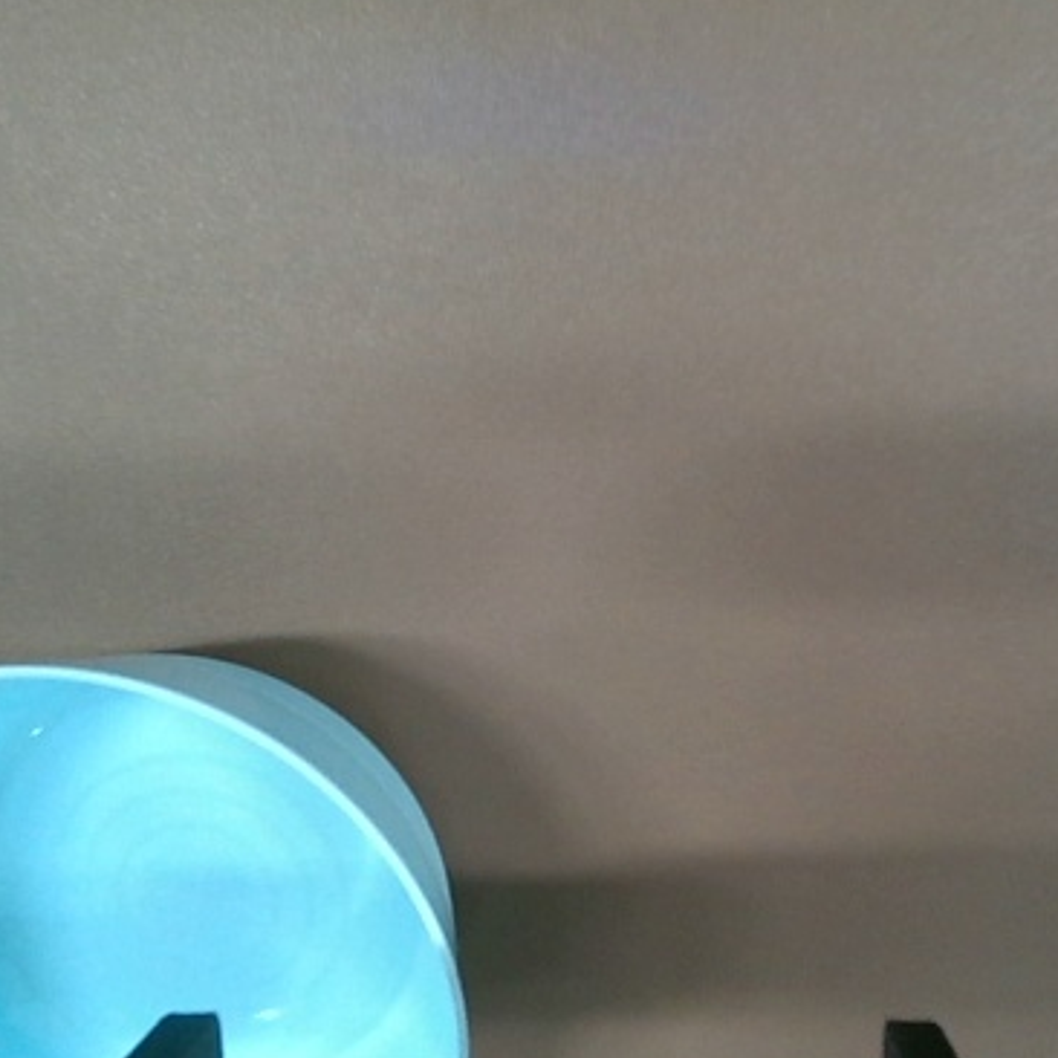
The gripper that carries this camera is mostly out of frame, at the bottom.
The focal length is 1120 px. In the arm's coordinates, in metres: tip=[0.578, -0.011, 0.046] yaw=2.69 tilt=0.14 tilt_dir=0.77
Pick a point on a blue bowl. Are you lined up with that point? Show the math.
Blue bowl: pixel (53, 923)
Going straight down, the gripper lands at: (590, 891)
Offset right in the image ≈ -0.104 m
Offset up in the image ≈ -0.007 m
Image right, in the arm's axes = (cos(yaw), sin(yaw)) = (cos(2.69), sin(2.69)) = (-0.900, 0.436)
Image up, in the arm's axes = (-sin(yaw), cos(yaw)) = (-0.436, -0.900)
Move = offset right × image right + offset up × image up = -0.104 × (-0.900, 0.436) + (-0.007) × (-0.436, -0.900) = (0.097, -0.039) m
Target = tip + move = (0.578, -0.011) + (0.097, -0.039) = (0.675, -0.050) m
Distance to move = √(0.097² + (-0.039)²) = 0.105 m
Lined up (within 0.02 m)? 0.105 ≥ 0.02, so no
